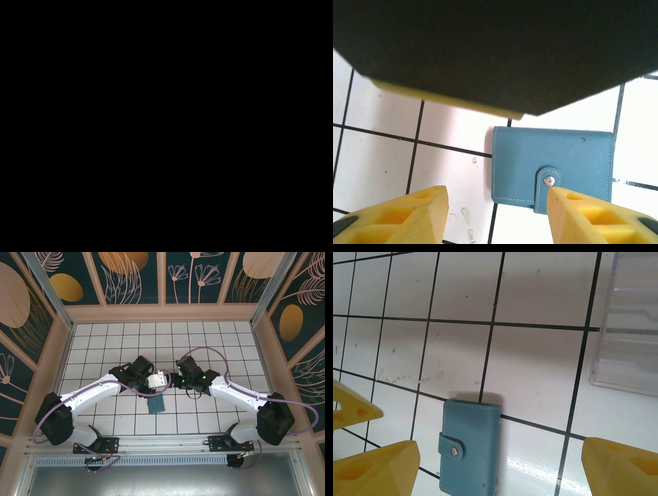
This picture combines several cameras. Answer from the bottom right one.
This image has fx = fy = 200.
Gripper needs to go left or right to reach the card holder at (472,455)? Left.
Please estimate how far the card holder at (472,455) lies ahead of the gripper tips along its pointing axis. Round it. 8 cm.
